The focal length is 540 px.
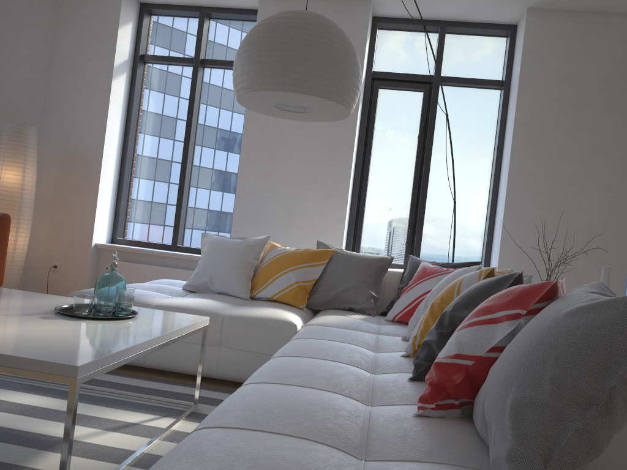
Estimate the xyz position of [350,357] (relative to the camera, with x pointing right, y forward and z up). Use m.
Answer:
(0.14, 2.09, -0.47)

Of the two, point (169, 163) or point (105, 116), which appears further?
point (169, 163)

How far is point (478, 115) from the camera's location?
502cm

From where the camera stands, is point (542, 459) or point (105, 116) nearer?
point (542, 459)

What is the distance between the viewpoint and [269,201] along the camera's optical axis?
4.79 m

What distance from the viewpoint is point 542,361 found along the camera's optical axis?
3.43 ft

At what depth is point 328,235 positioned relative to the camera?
4.71 metres

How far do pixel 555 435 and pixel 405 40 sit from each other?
4721 millimetres

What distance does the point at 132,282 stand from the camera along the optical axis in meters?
4.98

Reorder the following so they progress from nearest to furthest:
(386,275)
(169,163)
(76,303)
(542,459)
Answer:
(542,459) < (76,303) < (386,275) < (169,163)

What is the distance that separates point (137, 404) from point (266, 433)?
152 centimetres

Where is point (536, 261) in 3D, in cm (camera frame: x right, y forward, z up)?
(183, 447, -22)

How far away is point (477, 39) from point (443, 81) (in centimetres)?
51

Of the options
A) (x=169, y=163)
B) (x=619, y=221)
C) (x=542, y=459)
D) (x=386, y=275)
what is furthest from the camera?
(x=169, y=163)

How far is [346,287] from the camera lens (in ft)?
11.4

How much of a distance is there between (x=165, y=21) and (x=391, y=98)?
240 cm

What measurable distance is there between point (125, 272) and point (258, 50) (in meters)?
3.29

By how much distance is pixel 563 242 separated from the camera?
4444mm

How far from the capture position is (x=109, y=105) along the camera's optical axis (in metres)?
5.02

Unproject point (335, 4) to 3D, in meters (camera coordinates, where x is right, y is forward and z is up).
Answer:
(0.19, 4.76, 2.02)

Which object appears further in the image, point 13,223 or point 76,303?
point 13,223

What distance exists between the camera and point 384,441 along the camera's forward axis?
1.25m

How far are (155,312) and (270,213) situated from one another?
238 centimetres
